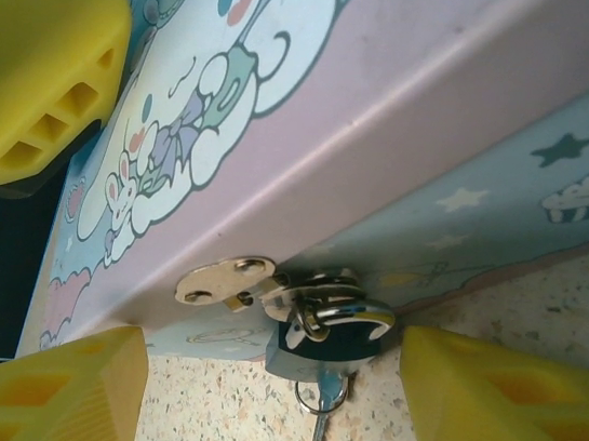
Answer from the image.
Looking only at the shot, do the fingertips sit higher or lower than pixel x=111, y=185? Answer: lower
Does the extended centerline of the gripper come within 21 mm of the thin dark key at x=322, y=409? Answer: nope
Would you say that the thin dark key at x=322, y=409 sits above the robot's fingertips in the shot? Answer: nope
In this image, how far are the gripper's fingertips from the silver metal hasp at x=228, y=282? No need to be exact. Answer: 1 in
